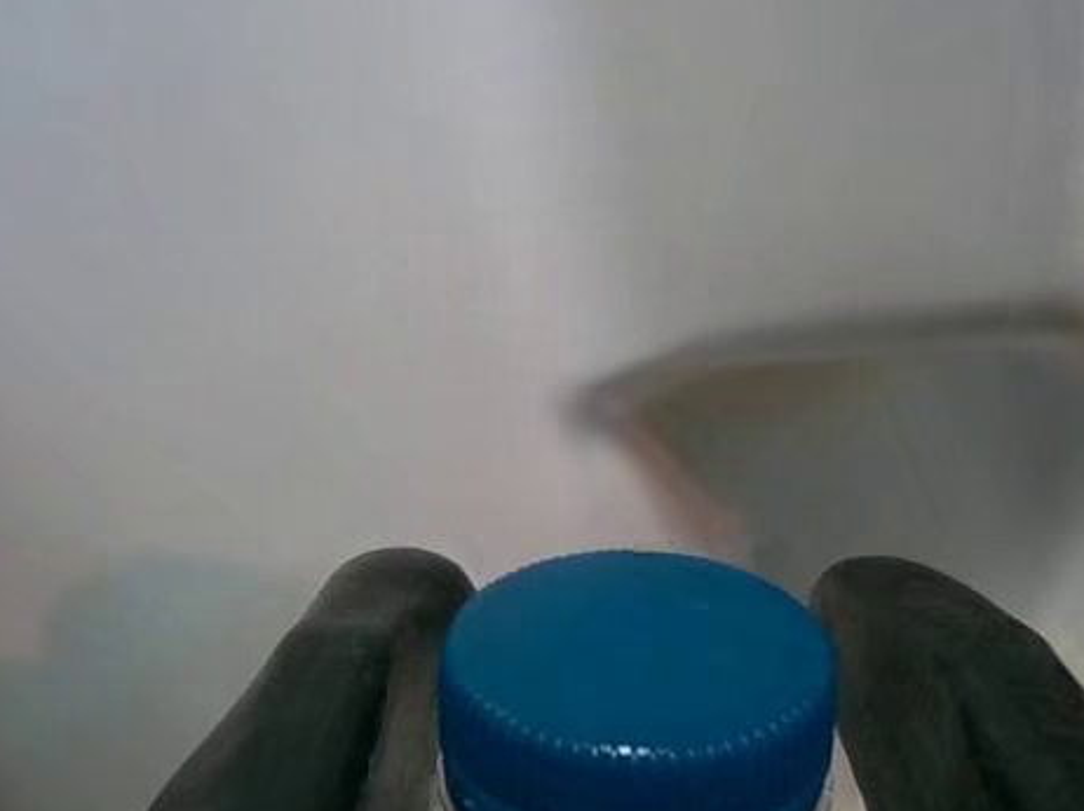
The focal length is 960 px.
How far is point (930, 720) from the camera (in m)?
0.073
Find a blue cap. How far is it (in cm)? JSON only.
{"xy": [639, 697], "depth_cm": 6.9}
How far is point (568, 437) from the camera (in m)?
0.163
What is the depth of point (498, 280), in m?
0.149
